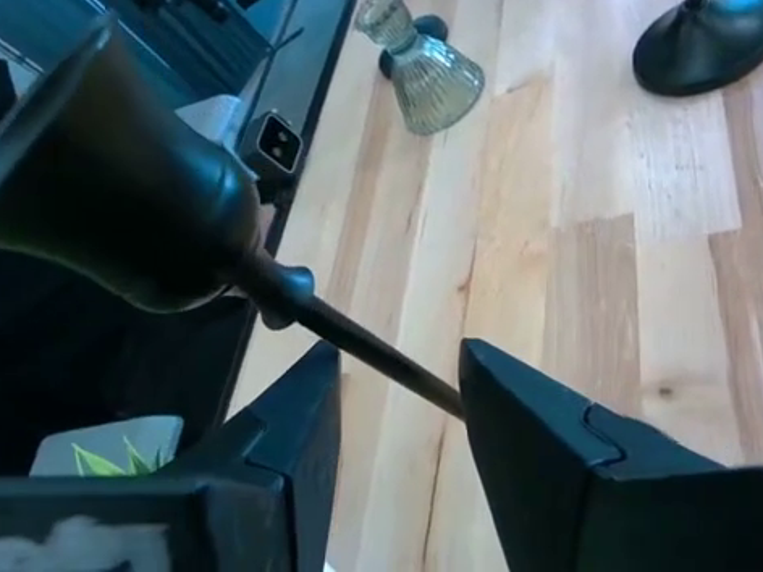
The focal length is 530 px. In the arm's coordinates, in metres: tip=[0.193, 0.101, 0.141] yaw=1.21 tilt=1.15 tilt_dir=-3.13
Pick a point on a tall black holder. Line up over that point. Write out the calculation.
Tall black holder: pixel (713, 37)
Going straight down, the gripper lands at: (411, 366)
Offset right in the image ≈ 0.107 m
Offset up in the image ≈ 0.206 m
Image right, in the arm's axes = (cos(yaw), sin(yaw)) = (cos(1.21), sin(1.21)) = (0.353, 0.936)
Image up, in the arm's axes = (-sin(yaw), cos(yaw)) = (-0.936, 0.353)
Move = offset right × image right + offset up × image up = 0.107 × (0.353, 0.936) + 0.206 × (-0.936, 0.353) = (-0.155, 0.173) m
Target = tip + move = (0.193, 0.101) + (-0.155, 0.173) = (0.038, 0.274) m
Distance to move = √((-0.155)² + 0.173²) = 0.232 m
Lined up to begin with (within 0.02 m)? 0.232 ≥ 0.02, so no
